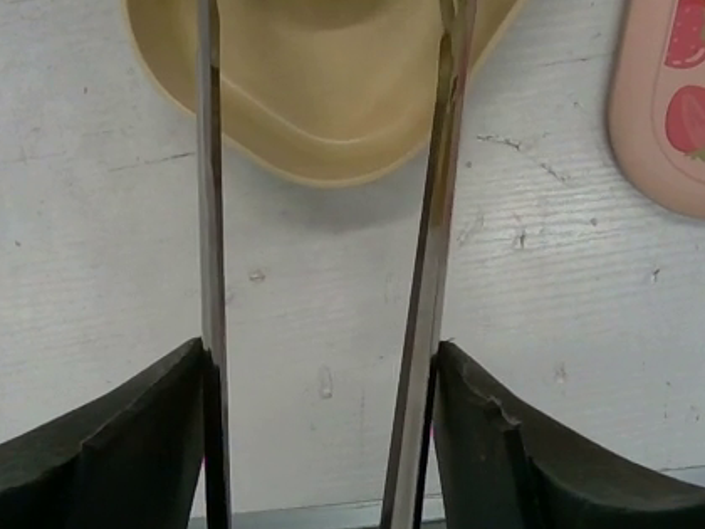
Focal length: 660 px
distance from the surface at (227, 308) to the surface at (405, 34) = 12.1 centimeters.
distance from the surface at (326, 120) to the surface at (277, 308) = 7.5 centimeters.
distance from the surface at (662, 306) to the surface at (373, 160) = 12.3 centimeters.
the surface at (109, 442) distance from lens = 8.7 centimeters.
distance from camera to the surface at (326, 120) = 23.1 centimeters.
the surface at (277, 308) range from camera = 25.8 centimeters.
